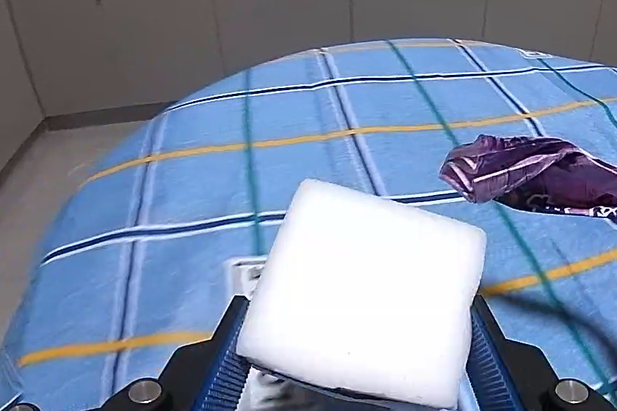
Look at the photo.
- To swap the places of the purple wrapper located at (535, 174) and the white foam block located at (361, 302), which way in the image must the purple wrapper located at (535, 174) move, left or right?
- Left.
- In a swap of the purple wrapper located at (535, 174) and the white foam block located at (361, 302), is the white foam block located at (361, 302)'s trip across the image toward the left or right?
- Right.
- Assuming the white foam block located at (361, 302) and the purple wrapper located at (535, 174) were identical in real size, which would cover fewer pixels, the purple wrapper located at (535, 174) or the white foam block located at (361, 302)?
- The purple wrapper.
